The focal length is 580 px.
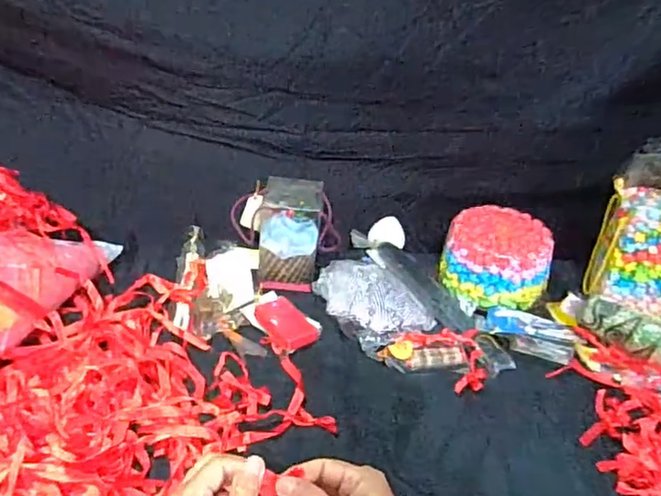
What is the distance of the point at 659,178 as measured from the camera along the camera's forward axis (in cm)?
71.0

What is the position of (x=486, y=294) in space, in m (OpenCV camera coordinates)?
(0.187, 0.056, 0.693)

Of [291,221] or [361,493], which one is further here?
[291,221]

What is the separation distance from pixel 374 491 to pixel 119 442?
23.0 cm

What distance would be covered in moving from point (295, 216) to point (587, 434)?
1.278ft

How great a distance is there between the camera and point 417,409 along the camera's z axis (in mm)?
577

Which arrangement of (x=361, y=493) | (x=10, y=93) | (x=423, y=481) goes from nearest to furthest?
(x=361, y=493) → (x=423, y=481) → (x=10, y=93)

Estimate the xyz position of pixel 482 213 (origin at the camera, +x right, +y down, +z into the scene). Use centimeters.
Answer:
(19.4, -4.4, 73.8)

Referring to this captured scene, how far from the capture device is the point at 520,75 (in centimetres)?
71.9

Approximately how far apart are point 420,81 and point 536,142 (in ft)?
0.671

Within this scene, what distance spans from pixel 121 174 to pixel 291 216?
25.1cm

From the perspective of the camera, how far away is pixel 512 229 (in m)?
0.715

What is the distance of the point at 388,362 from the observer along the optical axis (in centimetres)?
62.2

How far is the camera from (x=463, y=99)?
755mm

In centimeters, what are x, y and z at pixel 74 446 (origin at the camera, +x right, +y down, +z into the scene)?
(-21.1, 16.4, 47.8)

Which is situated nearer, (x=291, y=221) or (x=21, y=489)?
(x=21, y=489)

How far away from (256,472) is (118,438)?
0.536 feet

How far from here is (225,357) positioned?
606 mm

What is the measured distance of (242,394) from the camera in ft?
1.851

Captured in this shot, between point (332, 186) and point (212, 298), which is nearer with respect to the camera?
point (212, 298)

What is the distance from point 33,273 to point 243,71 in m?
0.327

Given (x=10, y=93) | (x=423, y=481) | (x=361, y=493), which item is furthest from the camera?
(x=10, y=93)

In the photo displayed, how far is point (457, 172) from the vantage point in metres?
0.854
